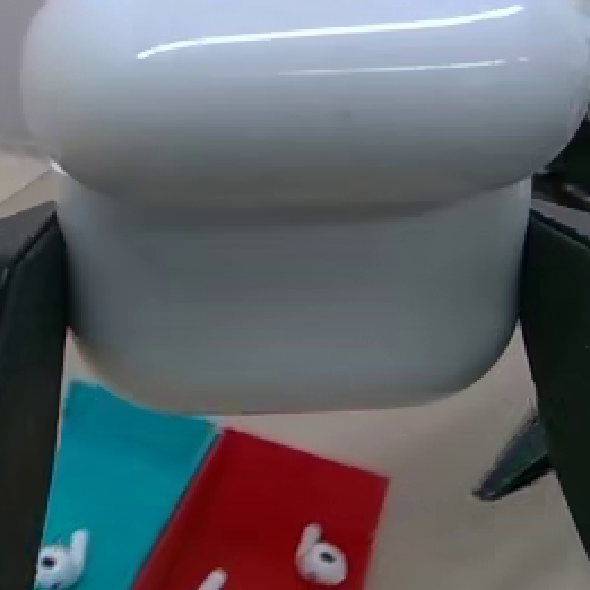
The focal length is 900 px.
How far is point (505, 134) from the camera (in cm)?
7.8
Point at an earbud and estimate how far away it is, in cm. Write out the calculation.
Position in the image: (319, 559)
Edges: (301, 541), (341, 584)
Size in the image = √((341 − 301)² + (584 − 541)²) = 59 px
Actual size ≈ 2.2 cm
Depth = focal length × actual size ÷ size in the image = 900 × 2.2 ÷ 59 = 33.6 cm
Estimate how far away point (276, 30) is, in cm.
7.9
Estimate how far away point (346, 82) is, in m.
0.077
